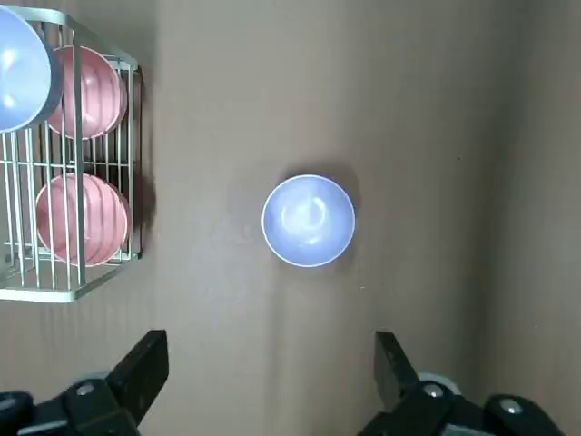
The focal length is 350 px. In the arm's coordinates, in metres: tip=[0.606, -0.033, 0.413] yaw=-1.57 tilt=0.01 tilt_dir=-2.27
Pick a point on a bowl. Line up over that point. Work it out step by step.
Bowl: pixel (309, 221)
Where the gripper would land: (289, 221)
Offset right in the image ≈ 0.031 m
Offset up in the image ≈ 0.000 m
Image right, in the arm's axes = (cos(yaw), sin(yaw)) = (cos(-1.57), sin(-1.57)) = (0.001, -1.000)
Image up, in the arm's axes = (-sin(yaw), cos(yaw)) = (1.000, 0.001)
Move = offset right × image right + offset up × image up = 0.031 × (0.001, -1.000) + 0.000 × (1.000, 0.001) = (0.000, -0.031) m
Goal = tip + move = (0.606, -0.033) + (0.000, -0.031) = (0.606, -0.064) m
Distance to move = √(0.000² + (-0.031)²) = 0.031 m
Lined up to begin with (within 0.02 m)? 0.031 ≥ 0.02, so no
